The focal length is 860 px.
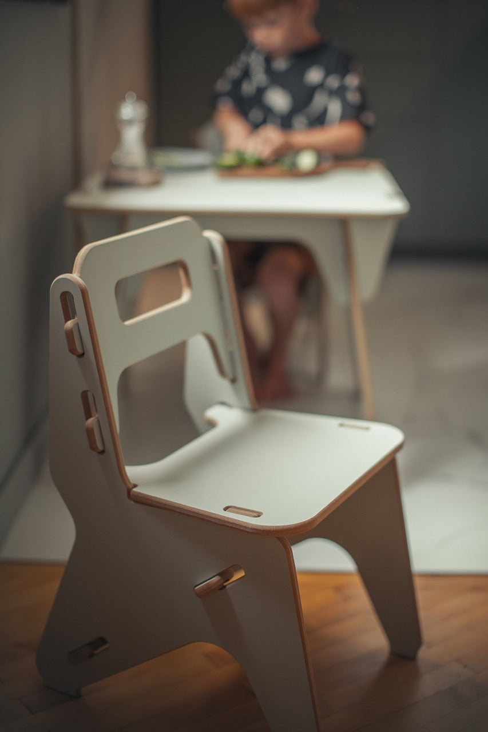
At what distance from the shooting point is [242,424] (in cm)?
136

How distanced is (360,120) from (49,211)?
0.89 metres

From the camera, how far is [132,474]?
120 cm

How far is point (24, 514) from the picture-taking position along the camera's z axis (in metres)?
1.80

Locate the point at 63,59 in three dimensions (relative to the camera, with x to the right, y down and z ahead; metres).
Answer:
(-0.45, -0.77, 2.17)

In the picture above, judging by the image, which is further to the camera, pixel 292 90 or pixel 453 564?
pixel 292 90

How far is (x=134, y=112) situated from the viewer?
2.16 m

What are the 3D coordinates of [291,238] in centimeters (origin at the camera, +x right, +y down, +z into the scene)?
(11, -30, 202)

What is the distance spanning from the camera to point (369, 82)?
3797 millimetres

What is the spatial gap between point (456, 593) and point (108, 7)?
220 cm

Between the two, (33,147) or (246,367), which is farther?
(33,147)

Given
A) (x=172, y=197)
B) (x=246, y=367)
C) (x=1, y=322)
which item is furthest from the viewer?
(x=172, y=197)

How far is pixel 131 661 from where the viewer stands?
1205 mm

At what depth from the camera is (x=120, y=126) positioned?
2.19 m

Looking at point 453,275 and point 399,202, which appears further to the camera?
point 453,275

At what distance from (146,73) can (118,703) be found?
3029 mm

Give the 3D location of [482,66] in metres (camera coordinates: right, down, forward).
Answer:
(1.05, -1.32, 3.79)

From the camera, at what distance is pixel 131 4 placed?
3.33m

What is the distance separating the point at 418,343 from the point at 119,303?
3.95ft

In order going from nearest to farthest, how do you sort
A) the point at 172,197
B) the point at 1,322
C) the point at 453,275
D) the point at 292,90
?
the point at 1,322 < the point at 172,197 < the point at 292,90 < the point at 453,275

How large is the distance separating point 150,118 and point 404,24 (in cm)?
118

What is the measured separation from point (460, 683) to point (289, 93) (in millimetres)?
1702

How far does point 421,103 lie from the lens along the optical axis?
3.84 metres
